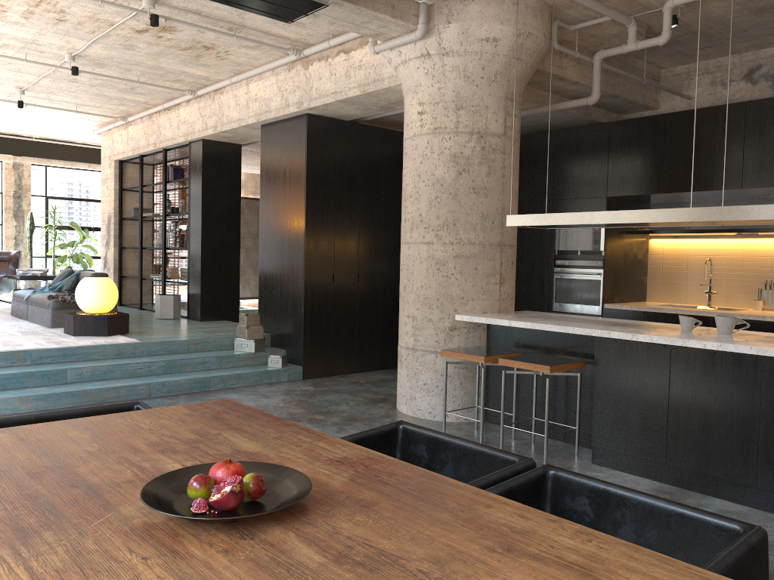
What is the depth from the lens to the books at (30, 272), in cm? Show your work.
Edge pixels: (15, 271), (48, 271)
Physical span across the view ≈ 49.2 cm
Span in pixels = 48 − 15 = 33 px
Focal length ≈ 670 px
Depth = focal length × physical span ÷ span in pixels = 670 × 49.2 ÷ 33 = 998.9 cm
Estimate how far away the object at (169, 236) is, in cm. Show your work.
Edge pixels: (168, 222), (170, 247)
Physical span across the view ≈ 42.9 cm
Span in pixels = √((170 − 168)² + (247 − 222)²) = 25 px
Depth = focal length × physical span ÷ span in pixels = 670 × 42.9 ÷ 25 = 1149.7 cm
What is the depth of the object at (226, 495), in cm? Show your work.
Edge pixels: (209, 497), (244, 497)
Physical span across the view ≈ 8.8 cm
Span in pixels = 244 − 209 = 35 px
Depth = focal length × physical span ÷ span in pixels = 670 × 8.8 ÷ 35 = 168.5 cm
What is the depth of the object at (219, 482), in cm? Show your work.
Edge pixels: (186, 488), (244, 488)
Physical span across the view ≈ 15.1 cm
Span in pixels = 244 − 186 = 58 px
Depth = focal length × physical span ÷ span in pixels = 670 × 15.1 ÷ 58 = 174.4 cm
